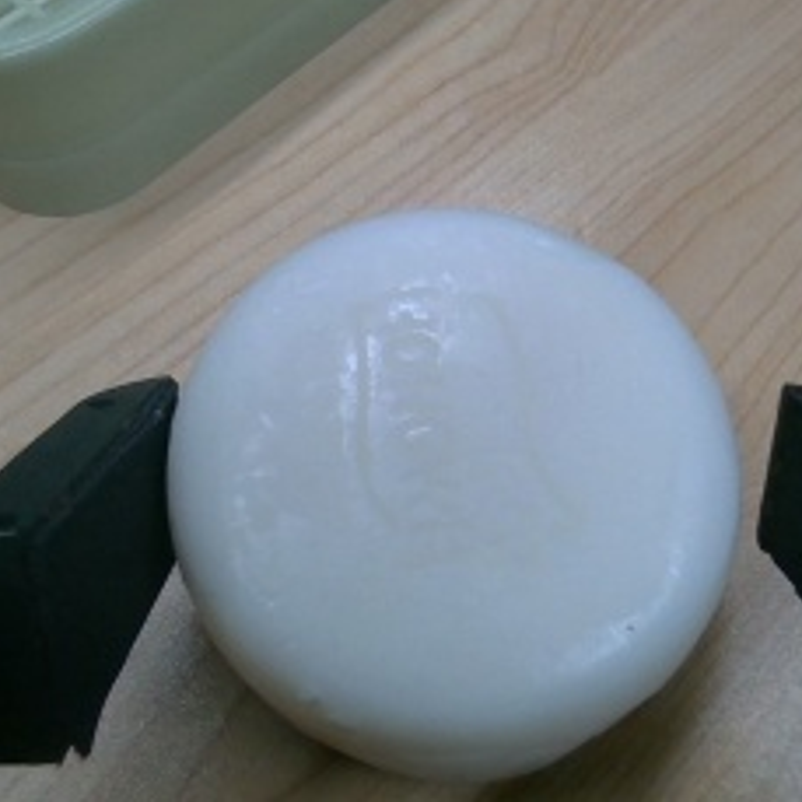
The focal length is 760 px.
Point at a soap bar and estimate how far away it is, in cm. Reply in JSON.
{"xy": [453, 488], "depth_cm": 7.9}
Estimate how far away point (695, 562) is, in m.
0.078
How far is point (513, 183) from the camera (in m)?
0.142
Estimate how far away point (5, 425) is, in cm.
12.0
